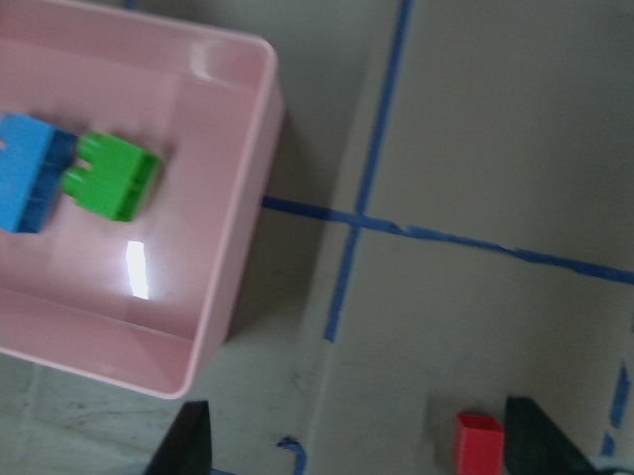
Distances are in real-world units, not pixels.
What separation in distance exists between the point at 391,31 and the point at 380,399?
0.30m

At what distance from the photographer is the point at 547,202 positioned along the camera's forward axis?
0.38 meters

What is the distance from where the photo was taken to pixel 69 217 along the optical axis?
0.42 m

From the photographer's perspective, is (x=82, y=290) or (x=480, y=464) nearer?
(x=480, y=464)

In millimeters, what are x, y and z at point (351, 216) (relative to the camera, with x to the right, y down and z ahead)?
(29, -17, 399)

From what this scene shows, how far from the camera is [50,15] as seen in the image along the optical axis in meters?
0.35

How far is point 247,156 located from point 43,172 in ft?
0.66

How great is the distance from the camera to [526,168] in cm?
38.5

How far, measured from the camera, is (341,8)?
1.308ft

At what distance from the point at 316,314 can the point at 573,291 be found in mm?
206

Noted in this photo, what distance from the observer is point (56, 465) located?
429 millimetres

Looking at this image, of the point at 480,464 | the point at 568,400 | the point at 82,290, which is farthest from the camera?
the point at 82,290

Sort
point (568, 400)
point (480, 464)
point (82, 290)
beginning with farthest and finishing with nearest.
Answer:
point (82, 290), point (568, 400), point (480, 464)

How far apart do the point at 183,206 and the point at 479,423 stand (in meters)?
0.30

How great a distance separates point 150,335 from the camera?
40.8cm

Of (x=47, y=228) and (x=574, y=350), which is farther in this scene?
(x=47, y=228)

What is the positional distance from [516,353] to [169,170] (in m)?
0.32

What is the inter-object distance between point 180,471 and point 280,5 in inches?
15.02

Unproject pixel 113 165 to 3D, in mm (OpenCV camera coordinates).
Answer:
(-160, -57, 382)

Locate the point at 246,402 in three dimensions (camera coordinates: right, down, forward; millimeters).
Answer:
(-59, 140, 411)

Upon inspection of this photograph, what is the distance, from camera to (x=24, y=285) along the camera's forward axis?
16.83 inches

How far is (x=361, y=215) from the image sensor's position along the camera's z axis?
1.308 feet
